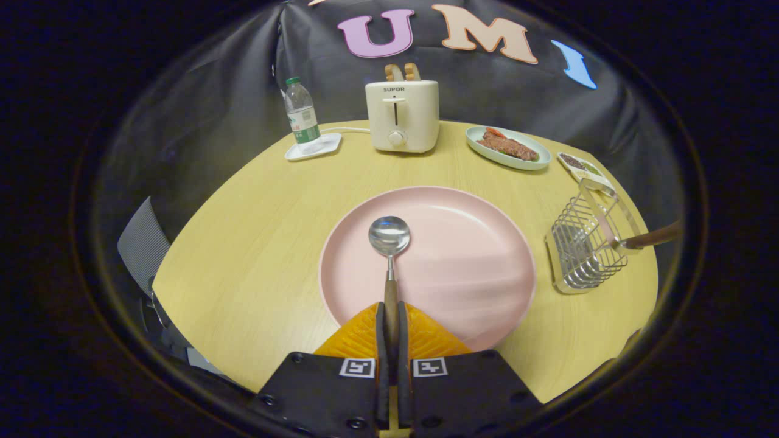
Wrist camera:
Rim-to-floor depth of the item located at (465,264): 1.0 inches
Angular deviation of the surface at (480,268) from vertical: 87 deg
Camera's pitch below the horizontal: 47 deg
